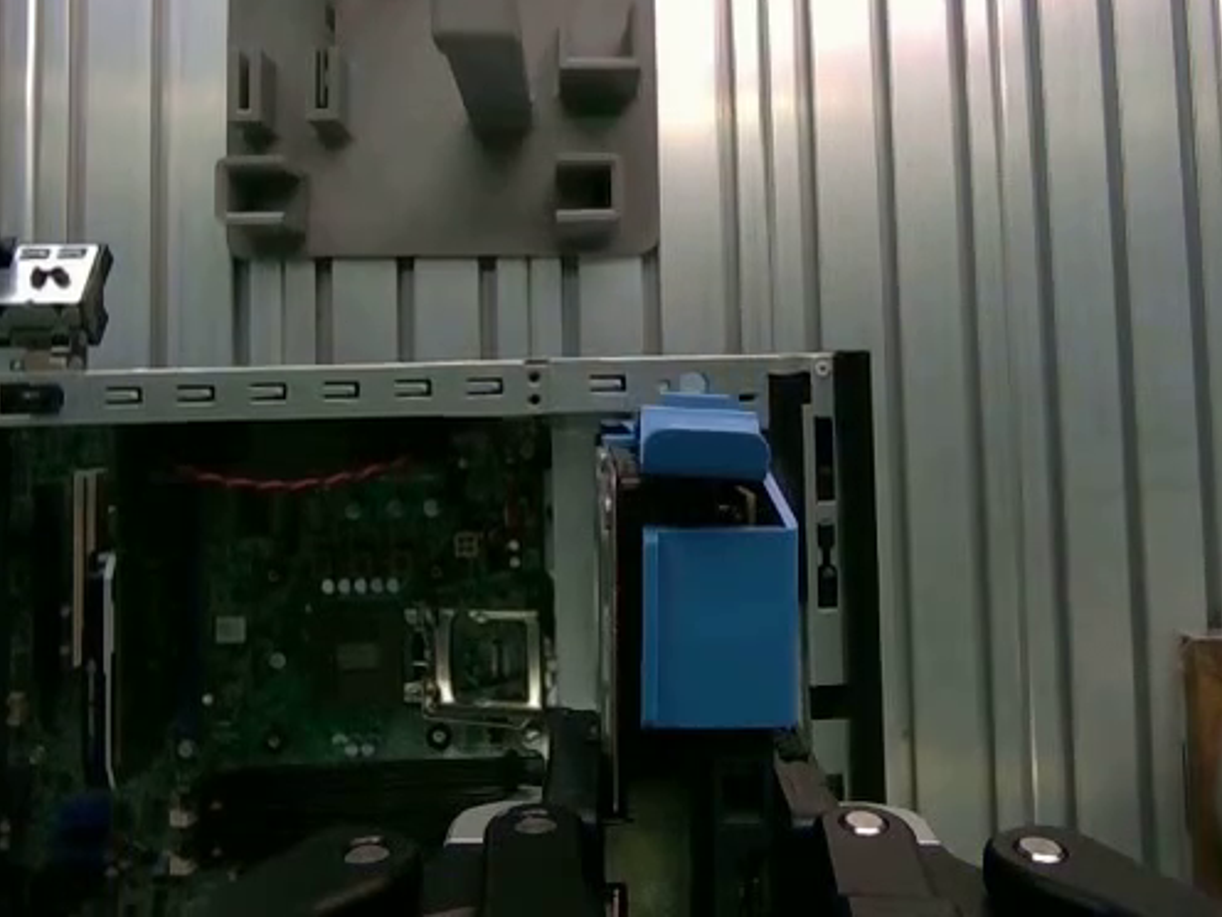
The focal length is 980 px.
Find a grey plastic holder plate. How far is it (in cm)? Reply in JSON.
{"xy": [378, 146], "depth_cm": 46.5}
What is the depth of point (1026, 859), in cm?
10.2
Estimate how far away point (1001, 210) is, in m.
0.48
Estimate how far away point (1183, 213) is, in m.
0.49
